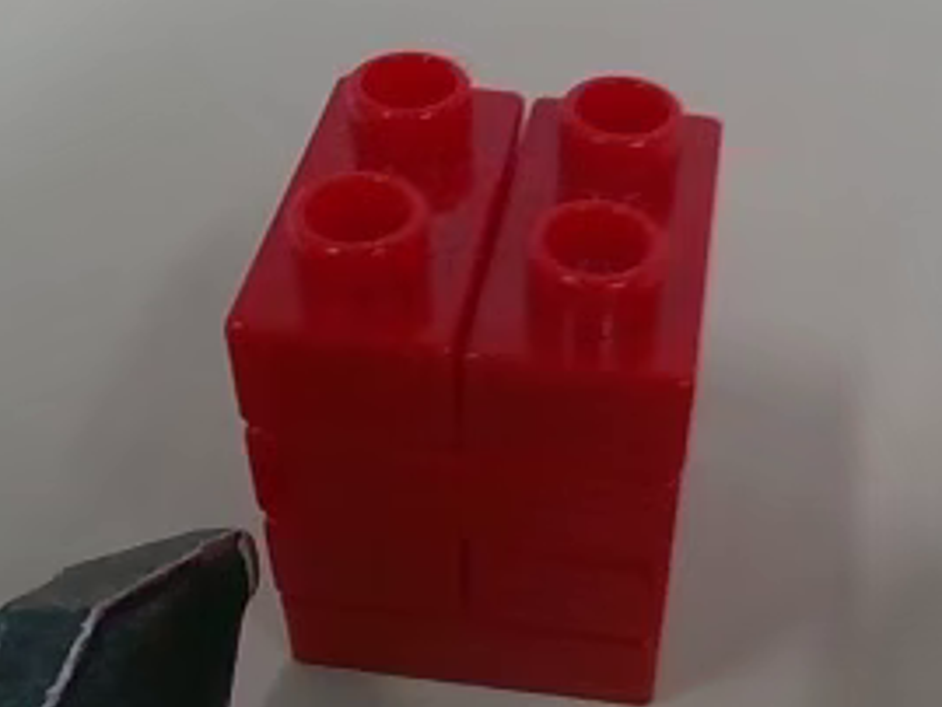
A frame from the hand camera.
What's the span of the red cube at pixel [474, 390] along its longest direction?
48 mm
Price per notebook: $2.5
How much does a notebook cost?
A notebook costs $2.5.
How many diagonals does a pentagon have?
A pentagon has five diagonals.
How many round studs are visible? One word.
Four
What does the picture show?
A stack of red toy bricks stands on a plain pale grey surface, with a dark gripper tip at the lower left.
Width of the red cube at pixel [474, 390] please.
31 mm
From this vantage point, how far off is the red cube at pixel [474, 390]?
93 mm
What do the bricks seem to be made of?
Shiny hard plastic
